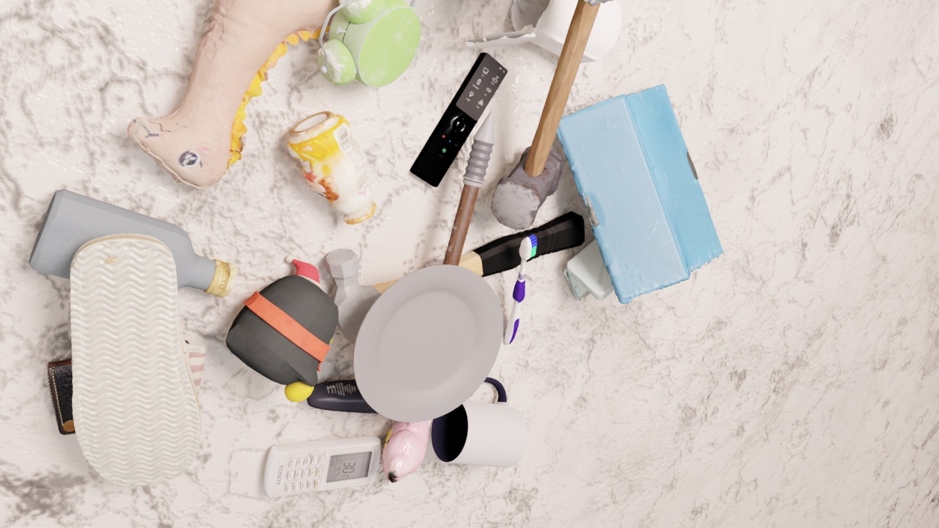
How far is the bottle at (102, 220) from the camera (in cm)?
60.4
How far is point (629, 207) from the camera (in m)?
0.765
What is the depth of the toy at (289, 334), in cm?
67.2
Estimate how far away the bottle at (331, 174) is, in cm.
65.4
